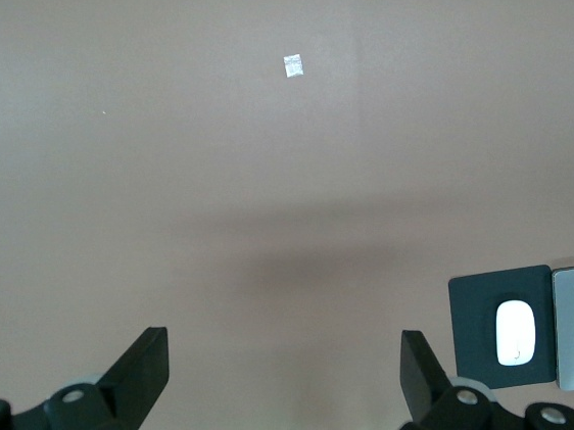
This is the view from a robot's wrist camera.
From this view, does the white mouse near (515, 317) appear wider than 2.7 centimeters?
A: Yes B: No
A
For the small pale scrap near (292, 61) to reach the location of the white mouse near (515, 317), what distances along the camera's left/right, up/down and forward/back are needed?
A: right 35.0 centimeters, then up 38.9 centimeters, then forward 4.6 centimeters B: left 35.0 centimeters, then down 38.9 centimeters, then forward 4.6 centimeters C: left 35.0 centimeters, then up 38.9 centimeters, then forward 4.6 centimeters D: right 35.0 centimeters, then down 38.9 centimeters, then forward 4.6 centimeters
D
